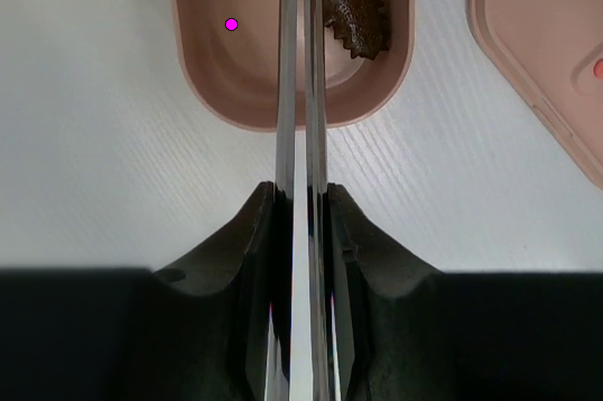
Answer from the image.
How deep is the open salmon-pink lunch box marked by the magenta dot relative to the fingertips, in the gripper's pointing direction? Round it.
0.10 meters
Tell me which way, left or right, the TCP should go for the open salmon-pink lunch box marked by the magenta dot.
left
